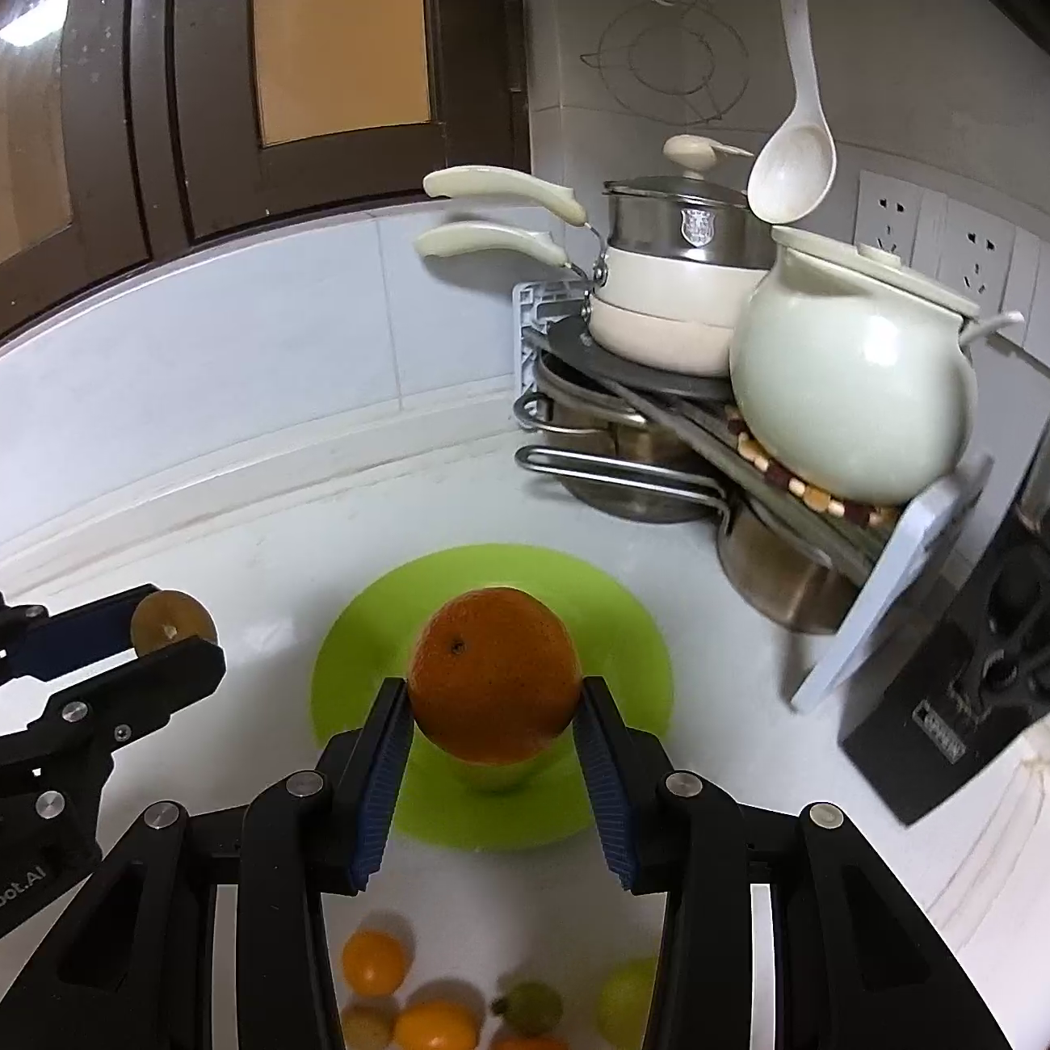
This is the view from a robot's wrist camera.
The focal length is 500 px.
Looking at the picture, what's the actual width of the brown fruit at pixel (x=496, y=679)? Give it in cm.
3.8 centimeters
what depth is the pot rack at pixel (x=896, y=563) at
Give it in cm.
16.8 centimeters
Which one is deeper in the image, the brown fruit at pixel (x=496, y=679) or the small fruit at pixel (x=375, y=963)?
the small fruit
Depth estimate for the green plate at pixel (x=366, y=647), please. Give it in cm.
31.5 centimeters
